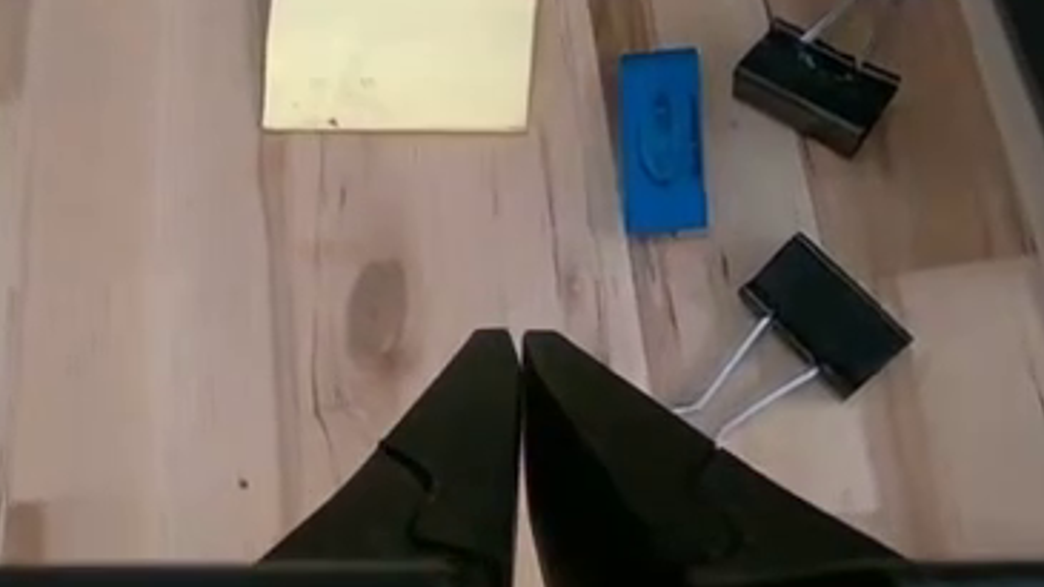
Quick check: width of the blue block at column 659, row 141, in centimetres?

~1.9 centimetres.

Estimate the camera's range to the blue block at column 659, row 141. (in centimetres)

~22.8 centimetres.

